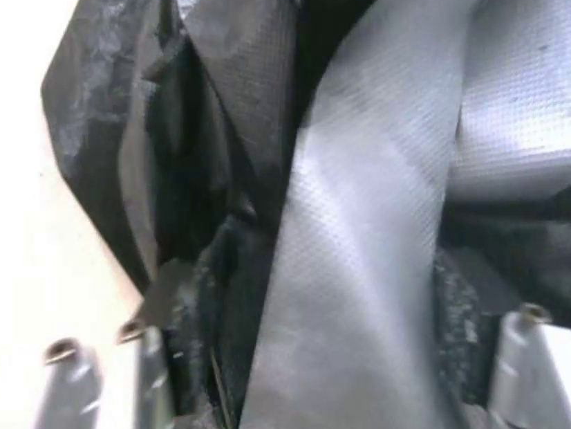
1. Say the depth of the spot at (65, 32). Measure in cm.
Its depth is about 17.6 cm.
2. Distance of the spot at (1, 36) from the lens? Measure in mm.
Looks like 167 mm.
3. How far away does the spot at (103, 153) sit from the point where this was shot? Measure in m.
Maybe 0.175 m.
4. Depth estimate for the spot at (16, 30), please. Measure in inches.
I'd say 6.7 in.
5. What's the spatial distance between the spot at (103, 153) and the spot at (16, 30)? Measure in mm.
approx 61 mm
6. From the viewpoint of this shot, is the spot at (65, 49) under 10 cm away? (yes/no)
no
